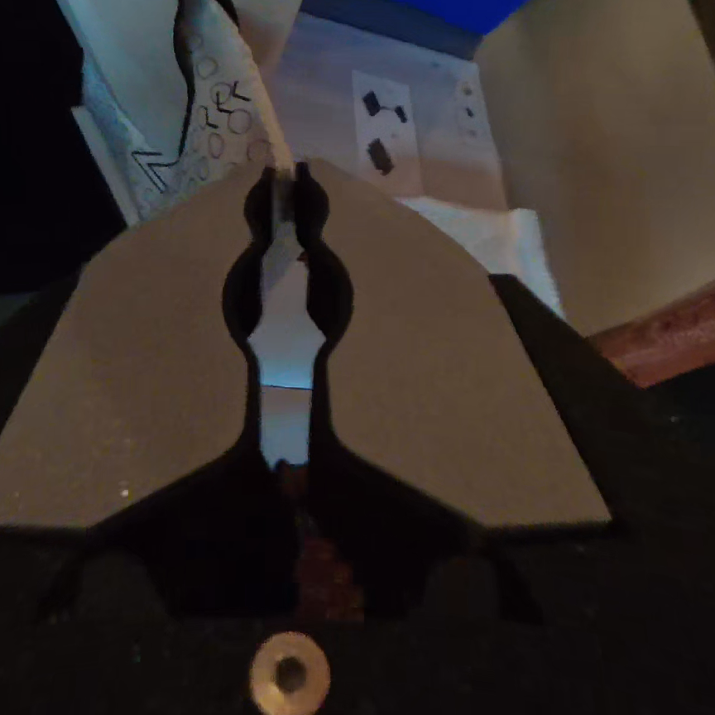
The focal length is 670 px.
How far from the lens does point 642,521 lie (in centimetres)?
7.2

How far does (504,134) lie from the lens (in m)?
0.35

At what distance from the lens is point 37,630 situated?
0.184ft

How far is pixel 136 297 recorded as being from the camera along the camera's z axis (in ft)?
0.29

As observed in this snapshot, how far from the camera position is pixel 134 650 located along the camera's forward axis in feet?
0.18

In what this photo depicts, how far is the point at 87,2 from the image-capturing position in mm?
122

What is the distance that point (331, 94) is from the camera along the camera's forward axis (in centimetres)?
30.1

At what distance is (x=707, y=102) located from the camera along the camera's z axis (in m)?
0.46
